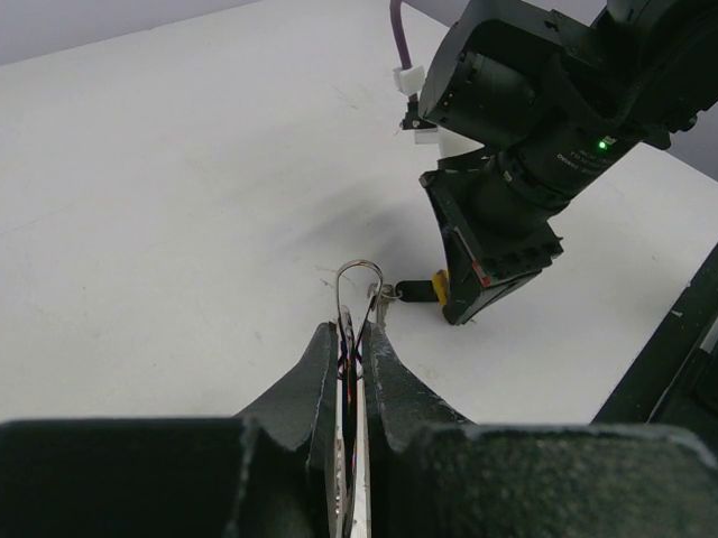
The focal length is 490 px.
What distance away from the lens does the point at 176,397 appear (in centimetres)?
34.7

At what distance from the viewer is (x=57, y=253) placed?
409 millimetres

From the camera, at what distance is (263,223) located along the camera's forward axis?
1.518 ft

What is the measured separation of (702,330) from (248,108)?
1.755 feet

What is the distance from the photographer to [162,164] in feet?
1.62

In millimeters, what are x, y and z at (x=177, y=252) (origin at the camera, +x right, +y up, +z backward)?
(-159, 14, -427)

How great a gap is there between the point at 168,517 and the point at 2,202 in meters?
0.52

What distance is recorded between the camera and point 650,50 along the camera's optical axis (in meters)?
0.22

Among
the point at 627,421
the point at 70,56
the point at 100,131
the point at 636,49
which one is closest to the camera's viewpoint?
the point at 636,49

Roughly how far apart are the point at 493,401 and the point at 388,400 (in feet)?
1.05

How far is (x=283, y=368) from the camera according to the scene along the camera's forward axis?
0.37m

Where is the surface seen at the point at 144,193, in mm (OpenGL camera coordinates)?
(-206, 72, -465)

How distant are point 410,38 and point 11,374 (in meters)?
0.67

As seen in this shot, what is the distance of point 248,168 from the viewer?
0.51 m

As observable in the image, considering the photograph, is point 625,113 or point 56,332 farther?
point 56,332

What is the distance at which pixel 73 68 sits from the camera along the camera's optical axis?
0.58m

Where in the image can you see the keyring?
(358, 274)

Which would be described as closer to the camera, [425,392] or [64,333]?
[425,392]
